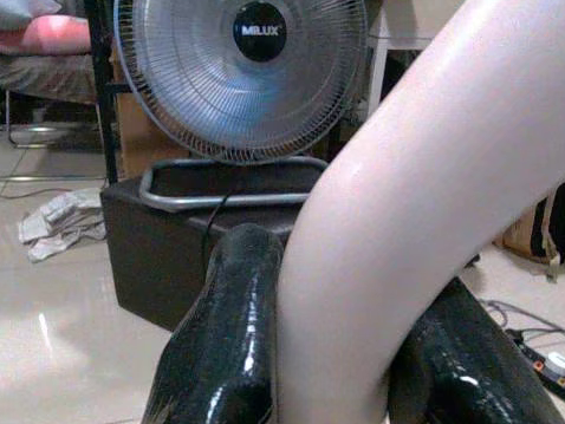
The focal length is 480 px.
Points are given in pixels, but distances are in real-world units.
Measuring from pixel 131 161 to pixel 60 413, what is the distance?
661mm

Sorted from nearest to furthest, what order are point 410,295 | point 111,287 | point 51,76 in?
point 410,295 → point 111,287 → point 51,76

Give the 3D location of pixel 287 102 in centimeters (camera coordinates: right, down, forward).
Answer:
(1.1, -19.9, 87.2)

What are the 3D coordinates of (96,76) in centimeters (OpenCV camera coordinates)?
(-39.9, -29.2, 103.7)

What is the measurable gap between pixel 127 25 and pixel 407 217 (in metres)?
0.812

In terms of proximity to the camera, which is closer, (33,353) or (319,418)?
(319,418)

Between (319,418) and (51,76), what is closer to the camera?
(319,418)

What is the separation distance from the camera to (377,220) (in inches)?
2.45

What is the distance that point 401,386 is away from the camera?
0.223 feet

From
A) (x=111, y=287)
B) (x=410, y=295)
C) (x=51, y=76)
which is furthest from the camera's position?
(x=51, y=76)

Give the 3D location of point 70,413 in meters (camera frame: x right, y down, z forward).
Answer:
(-0.370, 0.353, 0.834)

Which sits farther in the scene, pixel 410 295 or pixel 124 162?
pixel 124 162

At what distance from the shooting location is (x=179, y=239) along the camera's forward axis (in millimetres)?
884

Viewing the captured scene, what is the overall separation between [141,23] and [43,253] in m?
0.753

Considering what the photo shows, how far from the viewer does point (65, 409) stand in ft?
2.765

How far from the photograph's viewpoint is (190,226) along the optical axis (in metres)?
0.857

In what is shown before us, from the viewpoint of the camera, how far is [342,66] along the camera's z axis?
2.924 ft

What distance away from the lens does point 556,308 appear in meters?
1.159

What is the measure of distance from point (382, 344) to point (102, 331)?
3.452 ft

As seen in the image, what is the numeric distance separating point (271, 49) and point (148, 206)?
1.185 ft

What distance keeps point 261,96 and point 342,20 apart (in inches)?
7.93

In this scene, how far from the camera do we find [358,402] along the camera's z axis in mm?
71

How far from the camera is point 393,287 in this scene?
0.205ft
